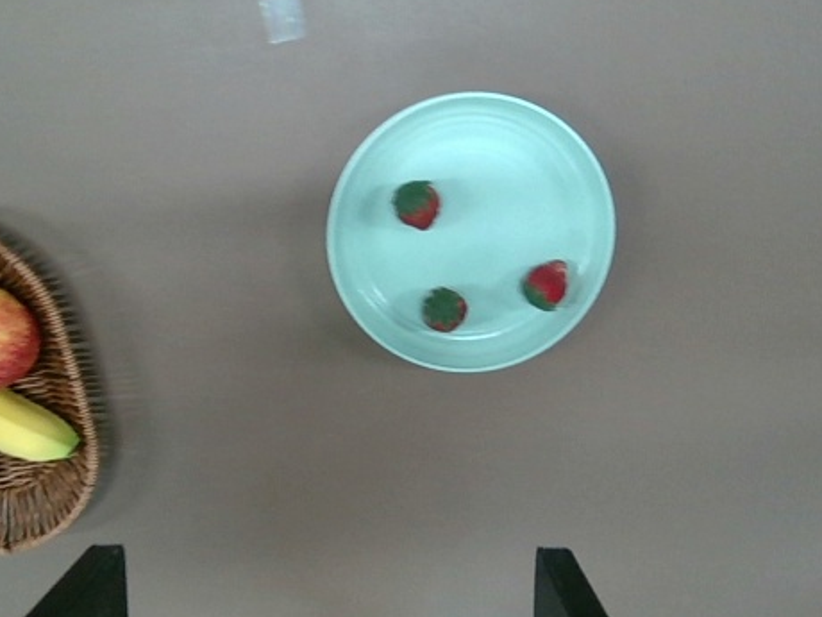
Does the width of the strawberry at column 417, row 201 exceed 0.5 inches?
Yes

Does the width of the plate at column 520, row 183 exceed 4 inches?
Yes

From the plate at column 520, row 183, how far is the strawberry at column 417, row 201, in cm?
8.0 centimeters

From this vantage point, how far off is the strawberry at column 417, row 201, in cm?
45.8 centimeters

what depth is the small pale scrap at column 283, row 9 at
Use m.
0.451 meters

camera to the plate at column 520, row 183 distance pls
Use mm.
483 millimeters

